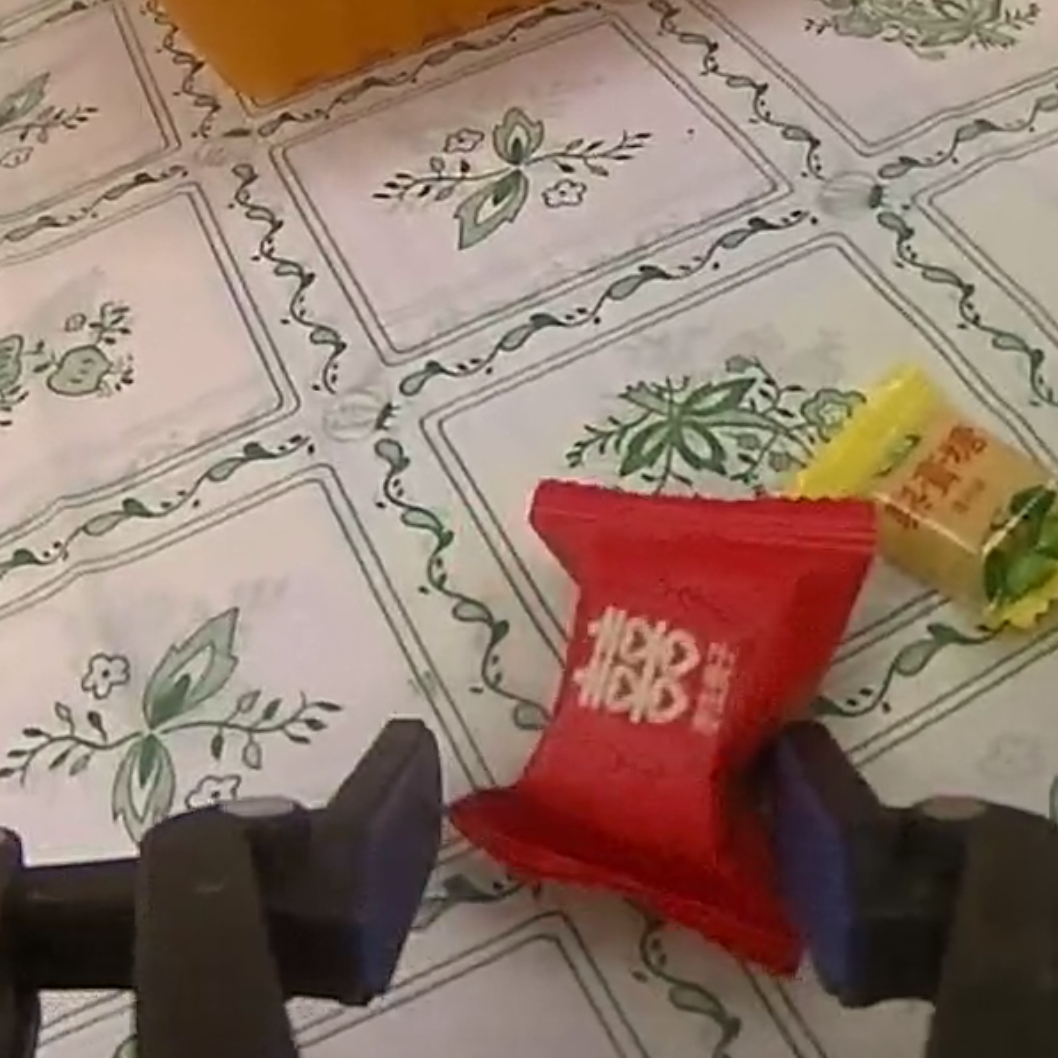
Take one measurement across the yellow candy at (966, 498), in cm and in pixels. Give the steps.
True size ≈ 2.5 cm
Edges: (911, 576), (1007, 442)
Apparent size = √((1007 - 911)² + (576 - 442)²) = 165 px
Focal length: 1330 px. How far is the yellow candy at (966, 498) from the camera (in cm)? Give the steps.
Depth = focal length × true size / apparent size = 1330 × 2.5 / 165 = 20.2 cm
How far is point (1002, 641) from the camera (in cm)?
18.4
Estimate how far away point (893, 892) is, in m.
0.095
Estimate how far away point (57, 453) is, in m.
0.222
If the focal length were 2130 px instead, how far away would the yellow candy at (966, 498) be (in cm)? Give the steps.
Depth = focal length × true size / apparent size = 2130 × 2.5 / 165 = 32.3 cm
